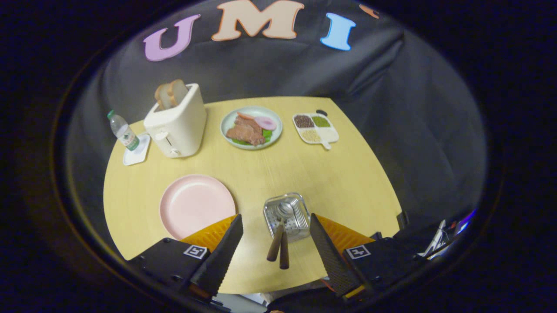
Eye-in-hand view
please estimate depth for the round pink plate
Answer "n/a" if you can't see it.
The depth of the round pink plate is 11.6 inches.
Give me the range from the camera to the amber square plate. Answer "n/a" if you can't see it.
n/a
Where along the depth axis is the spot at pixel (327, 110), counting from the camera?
By my estimate, the spot at pixel (327, 110) is 24.8 inches from the camera.
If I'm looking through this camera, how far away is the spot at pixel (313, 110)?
The camera sees the spot at pixel (313, 110) at a depth of 23.7 inches.
